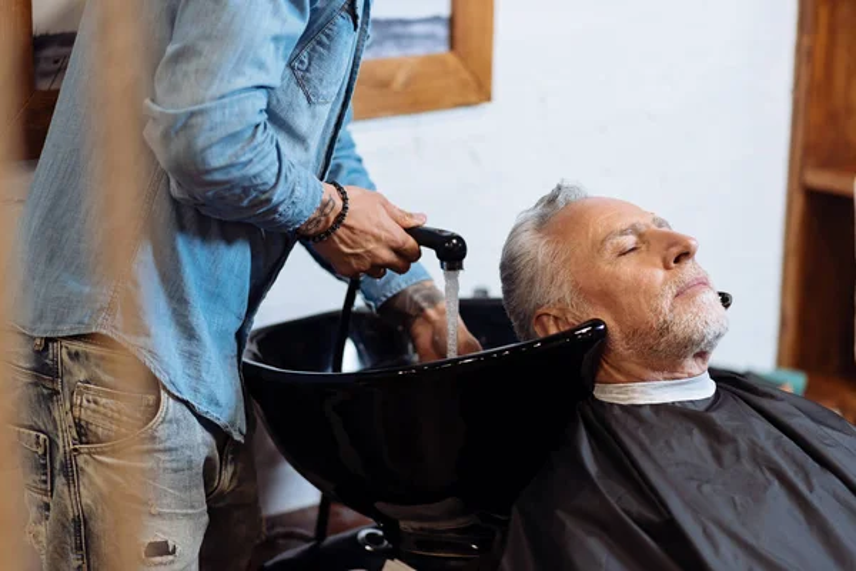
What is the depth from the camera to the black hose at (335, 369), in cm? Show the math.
Edge pixels: (351, 279), (317, 543)
Actual size across the view ≈ 30.4 cm
Size in pixels = √((351 − 317)² + (543 − 279)²) = 266 px
Focal length ≈ 1730 px
Distance from the camera = focal length × actual size ÷ size in pixels = 1730 × 30.4 ÷ 266 = 197.7 cm
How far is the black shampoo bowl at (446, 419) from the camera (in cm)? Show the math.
Edge pixels: (243, 378), (594, 378)
Actual size across the view ≈ 36.3 cm
Size in pixels = 594 − 243 = 351 px
Distance from the camera = focal length × actual size ÷ size in pixels = 1730 × 36.3 ÷ 351 = 178.9 cm
